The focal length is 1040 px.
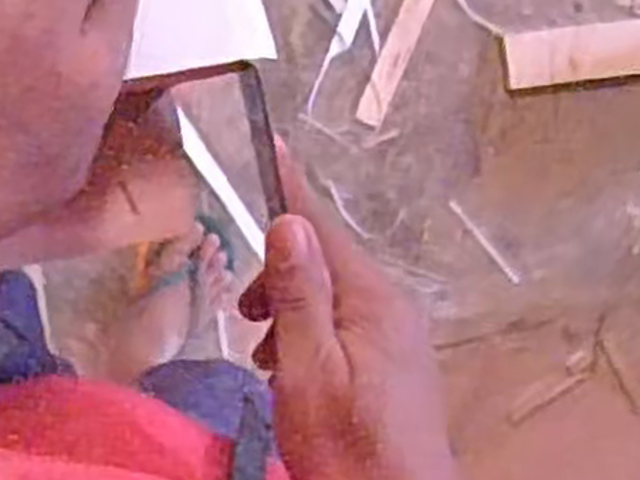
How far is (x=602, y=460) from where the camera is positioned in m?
1.43

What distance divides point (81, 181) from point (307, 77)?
34.41 inches

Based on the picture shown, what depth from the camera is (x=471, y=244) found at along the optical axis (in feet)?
4.52

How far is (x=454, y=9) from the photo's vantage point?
1289 mm

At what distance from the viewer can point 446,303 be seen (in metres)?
1.40

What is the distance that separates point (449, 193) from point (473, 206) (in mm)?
37

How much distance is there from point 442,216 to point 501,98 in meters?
0.17

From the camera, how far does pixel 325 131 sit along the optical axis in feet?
4.22

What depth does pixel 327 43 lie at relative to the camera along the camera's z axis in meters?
1.27

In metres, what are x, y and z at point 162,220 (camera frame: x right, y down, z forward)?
(-0.075, -0.010, 0.500)

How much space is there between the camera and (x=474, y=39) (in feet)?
4.25

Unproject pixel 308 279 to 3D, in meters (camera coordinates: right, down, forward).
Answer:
(-0.004, 0.015, 0.408)

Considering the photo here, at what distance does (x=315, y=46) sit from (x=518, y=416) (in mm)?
568

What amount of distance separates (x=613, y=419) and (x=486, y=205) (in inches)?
13.41

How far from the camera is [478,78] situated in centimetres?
130.9

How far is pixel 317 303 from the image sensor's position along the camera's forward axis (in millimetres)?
409

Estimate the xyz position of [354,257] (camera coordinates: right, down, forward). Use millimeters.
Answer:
(43, 21, 1339)

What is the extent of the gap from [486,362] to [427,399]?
9.2cm
